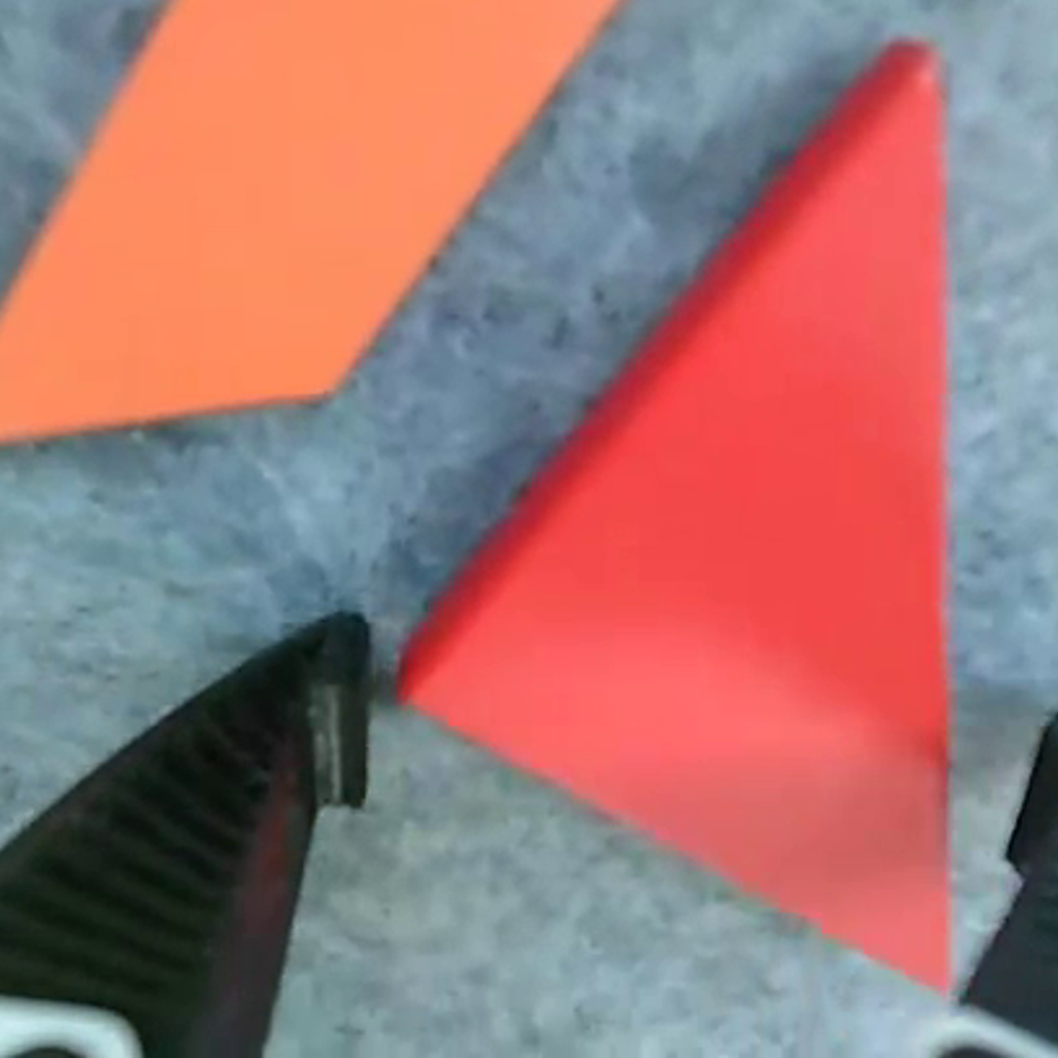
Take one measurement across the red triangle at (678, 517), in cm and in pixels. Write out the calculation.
Physical size ~ 3.6 cm
Endpoints: (510, 519), (943, 515)
Apparent size = sqrt((943 - 510)**2 + (519 - 515)**2) = 433 px
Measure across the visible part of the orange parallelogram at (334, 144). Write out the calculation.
Physical size ~ 2.5 cm
Endpoints: (162, 19), (449, 228)
Apparent size = sqrt((449 - 162)**2 + (228 - 19)**2) = 355 px
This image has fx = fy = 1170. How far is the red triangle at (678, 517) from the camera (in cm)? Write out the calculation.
Depth = focal length * physical size / apparent size = 1170 * 3.6 / 433 = 9.7 cm
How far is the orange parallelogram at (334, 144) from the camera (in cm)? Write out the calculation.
Depth = focal length * physical size / apparent size = 1170 * 2.5 / 355 = 8.2 cm
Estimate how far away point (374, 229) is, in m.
0.087
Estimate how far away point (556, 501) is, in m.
0.099
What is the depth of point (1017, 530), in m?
0.107
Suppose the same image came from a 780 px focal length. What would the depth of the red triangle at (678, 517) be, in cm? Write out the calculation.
Depth = focal length * physical size / apparent size = 780 * 3.6 / 433 = 6.5 cm
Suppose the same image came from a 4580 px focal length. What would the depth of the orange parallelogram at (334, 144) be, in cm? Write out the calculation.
Depth = focal length * physical size / apparent size = 4580 * 2.5 / 355 = 32.3 cm
